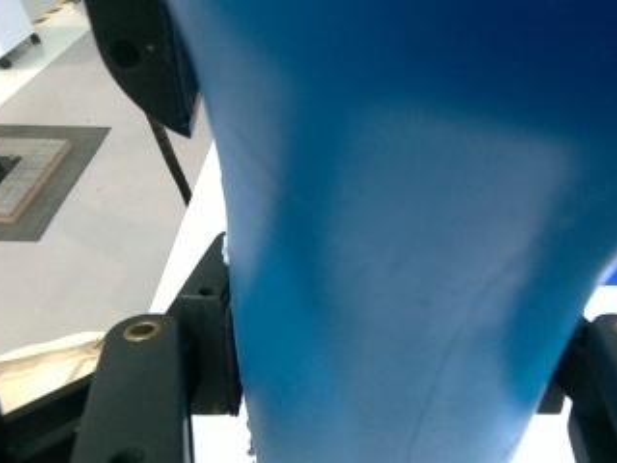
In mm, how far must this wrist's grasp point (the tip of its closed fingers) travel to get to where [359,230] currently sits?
62

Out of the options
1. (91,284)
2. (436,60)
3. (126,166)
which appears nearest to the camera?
(436,60)

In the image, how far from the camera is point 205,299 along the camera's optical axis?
3.00 inches

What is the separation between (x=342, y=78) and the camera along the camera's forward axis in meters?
0.042

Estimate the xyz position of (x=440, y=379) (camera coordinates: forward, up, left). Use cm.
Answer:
(6.3, -2.2, -2.0)

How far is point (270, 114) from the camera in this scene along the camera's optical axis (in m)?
0.047

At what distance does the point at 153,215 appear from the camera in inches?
59.70

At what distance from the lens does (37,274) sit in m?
1.310

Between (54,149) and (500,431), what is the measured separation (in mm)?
2022

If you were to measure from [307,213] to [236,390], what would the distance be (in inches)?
1.78

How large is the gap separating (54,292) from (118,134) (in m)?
0.841

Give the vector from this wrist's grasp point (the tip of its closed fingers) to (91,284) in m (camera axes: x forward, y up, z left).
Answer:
(1.188, -0.157, 0.677)

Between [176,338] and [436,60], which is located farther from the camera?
[176,338]

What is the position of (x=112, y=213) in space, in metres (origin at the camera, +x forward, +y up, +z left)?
(1.515, 0.066, 0.699)

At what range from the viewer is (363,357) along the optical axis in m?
0.062

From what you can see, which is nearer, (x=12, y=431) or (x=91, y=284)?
(x=12, y=431)

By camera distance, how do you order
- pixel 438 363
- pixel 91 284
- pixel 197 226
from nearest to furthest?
pixel 438 363, pixel 197 226, pixel 91 284

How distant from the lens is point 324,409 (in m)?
0.069

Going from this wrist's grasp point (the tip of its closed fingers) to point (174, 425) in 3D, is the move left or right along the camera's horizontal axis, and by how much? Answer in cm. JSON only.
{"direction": "left", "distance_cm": 2.9}

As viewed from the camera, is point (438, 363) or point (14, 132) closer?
point (438, 363)

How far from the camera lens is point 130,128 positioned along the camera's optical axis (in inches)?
74.19

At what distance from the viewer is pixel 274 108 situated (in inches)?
1.83

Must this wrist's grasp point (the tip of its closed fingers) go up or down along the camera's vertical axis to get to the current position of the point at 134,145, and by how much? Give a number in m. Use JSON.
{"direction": "up", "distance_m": 0.371}

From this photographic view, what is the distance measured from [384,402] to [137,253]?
1446mm

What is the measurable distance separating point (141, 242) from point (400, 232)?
1493 mm

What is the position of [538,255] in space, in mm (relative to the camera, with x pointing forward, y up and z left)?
(51, -3, -29)

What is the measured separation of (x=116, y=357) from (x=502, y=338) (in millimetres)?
57
